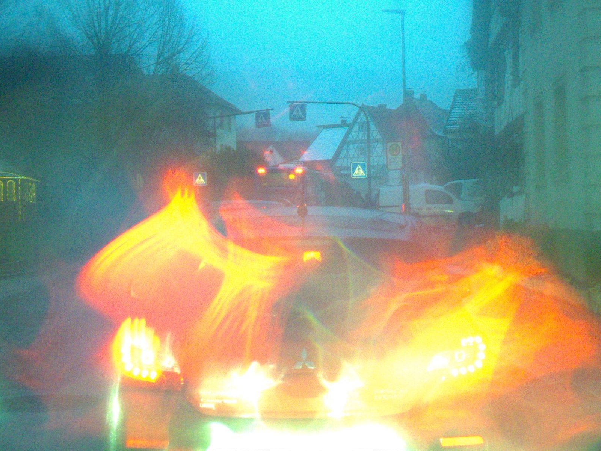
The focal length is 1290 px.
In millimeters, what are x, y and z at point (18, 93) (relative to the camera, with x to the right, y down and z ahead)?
(-6517, -3027, 29857)

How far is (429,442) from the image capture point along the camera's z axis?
15.9ft

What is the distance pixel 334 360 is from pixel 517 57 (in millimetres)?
25572

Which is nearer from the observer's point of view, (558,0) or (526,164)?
(558,0)

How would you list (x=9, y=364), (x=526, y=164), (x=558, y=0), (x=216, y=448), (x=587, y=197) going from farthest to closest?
(x=526, y=164)
(x=558, y=0)
(x=587, y=197)
(x=9, y=364)
(x=216, y=448)

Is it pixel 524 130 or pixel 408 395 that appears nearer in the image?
pixel 408 395

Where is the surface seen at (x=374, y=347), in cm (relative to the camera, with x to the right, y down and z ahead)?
(29, 46, 494)

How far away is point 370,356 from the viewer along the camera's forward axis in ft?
16.1

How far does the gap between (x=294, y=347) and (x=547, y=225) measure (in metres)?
18.1

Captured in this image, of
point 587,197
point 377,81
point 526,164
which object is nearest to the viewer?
point 587,197

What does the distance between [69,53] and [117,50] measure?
1515cm

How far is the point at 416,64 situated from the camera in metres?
33.6

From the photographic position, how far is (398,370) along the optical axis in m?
4.92

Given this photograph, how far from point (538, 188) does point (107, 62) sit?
27933 mm

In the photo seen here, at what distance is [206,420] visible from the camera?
488 centimetres

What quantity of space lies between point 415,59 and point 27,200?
15610 millimetres

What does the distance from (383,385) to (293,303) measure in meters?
0.46

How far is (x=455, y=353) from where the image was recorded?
4985 millimetres

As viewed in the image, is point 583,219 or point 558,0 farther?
point 558,0

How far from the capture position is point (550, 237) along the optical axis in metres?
19.9

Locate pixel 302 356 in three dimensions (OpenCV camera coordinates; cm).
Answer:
(1, 50, 493)

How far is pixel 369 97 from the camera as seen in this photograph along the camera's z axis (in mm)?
62983

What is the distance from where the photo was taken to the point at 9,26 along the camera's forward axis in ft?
101
